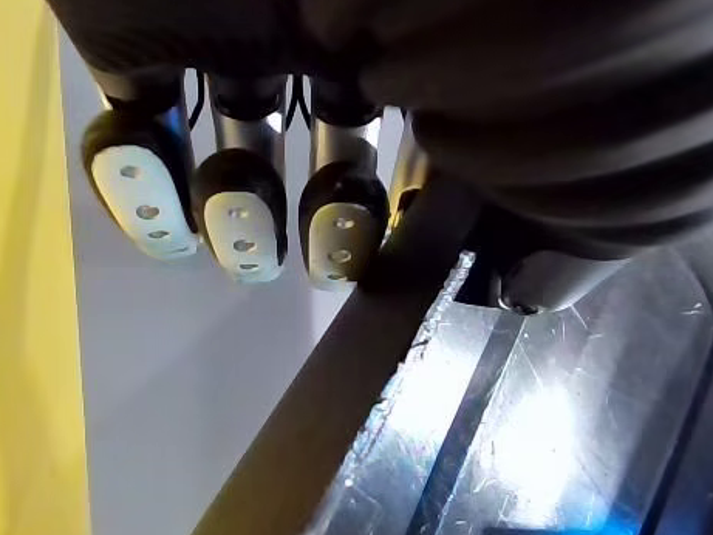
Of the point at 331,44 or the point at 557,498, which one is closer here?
the point at 331,44

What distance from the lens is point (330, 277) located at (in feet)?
0.378

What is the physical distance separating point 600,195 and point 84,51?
0.081 meters

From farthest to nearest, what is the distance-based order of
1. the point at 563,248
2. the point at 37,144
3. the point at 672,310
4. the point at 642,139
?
the point at 37,144, the point at 672,310, the point at 563,248, the point at 642,139

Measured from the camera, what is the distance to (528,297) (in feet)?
0.334

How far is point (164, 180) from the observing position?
9.9 centimetres

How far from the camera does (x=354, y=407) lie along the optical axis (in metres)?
0.083

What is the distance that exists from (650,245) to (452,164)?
36mm

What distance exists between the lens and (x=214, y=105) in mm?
102

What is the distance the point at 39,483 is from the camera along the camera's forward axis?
263 mm

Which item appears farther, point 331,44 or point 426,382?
point 426,382

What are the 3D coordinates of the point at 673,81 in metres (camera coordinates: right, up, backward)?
(0.037, 0.021, -0.056)

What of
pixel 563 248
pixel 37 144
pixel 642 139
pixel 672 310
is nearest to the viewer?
pixel 642 139

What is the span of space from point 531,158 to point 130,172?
0.075m

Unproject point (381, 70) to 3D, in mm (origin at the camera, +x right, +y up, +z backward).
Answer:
(3, 27, -66)

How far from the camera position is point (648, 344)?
0.180m

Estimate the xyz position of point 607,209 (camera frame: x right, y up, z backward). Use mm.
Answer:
(37, 8, -70)

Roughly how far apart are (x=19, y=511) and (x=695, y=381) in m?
0.327

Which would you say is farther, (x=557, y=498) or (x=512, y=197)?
(x=557, y=498)

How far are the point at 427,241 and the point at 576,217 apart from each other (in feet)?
0.111

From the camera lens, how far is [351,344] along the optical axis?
96 mm

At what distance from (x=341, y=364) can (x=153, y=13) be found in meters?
0.065

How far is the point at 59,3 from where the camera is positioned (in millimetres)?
66
